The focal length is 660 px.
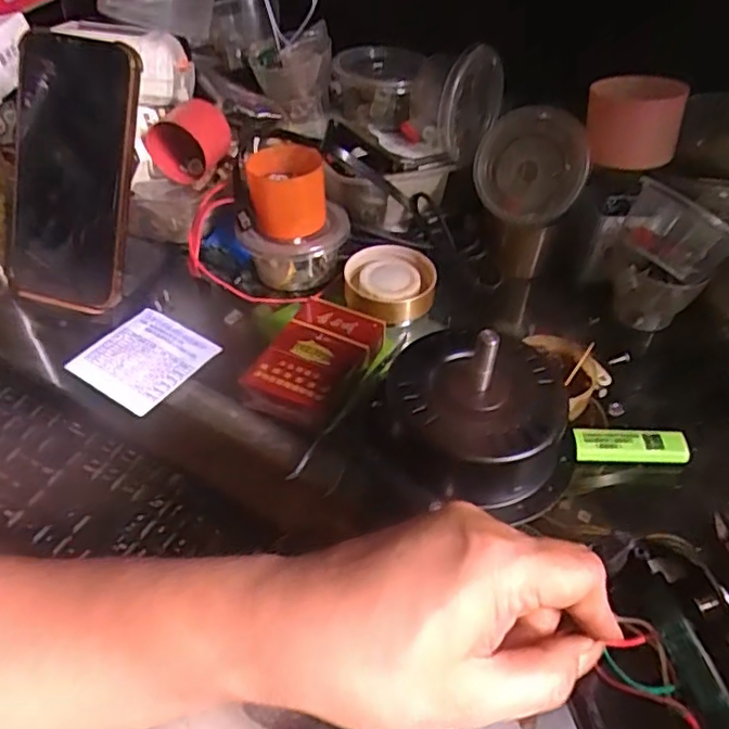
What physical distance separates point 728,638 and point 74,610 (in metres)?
0.268

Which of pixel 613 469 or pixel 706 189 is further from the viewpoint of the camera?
pixel 706 189

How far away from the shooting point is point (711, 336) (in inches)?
18.68

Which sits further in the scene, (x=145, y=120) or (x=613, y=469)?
(x=145, y=120)

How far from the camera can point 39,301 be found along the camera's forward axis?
45.6 centimetres

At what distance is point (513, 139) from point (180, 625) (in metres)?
0.383

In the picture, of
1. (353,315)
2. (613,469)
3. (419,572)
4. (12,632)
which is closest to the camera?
(419,572)

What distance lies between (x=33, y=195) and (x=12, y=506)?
1056mm

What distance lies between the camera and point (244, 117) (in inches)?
19.31

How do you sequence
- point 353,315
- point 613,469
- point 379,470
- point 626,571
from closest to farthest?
point 626,571 < point 379,470 < point 613,469 < point 353,315

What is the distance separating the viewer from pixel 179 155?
458mm

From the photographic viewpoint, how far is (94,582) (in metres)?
0.287

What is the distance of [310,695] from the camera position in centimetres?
23.6

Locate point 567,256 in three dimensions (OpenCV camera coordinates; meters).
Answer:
(0.155, -0.082, 0.500)

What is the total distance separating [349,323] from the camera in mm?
425

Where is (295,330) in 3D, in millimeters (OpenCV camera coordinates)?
(-44, -22, 423)

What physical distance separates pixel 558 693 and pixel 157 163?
0.408 metres

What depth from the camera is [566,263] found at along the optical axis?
502 millimetres

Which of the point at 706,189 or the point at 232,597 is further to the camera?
the point at 706,189

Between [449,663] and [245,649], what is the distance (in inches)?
2.98

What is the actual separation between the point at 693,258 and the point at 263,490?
30.8cm

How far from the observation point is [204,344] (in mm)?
443

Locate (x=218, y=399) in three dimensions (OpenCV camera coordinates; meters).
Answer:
(-0.092, 0.022, 0.416)
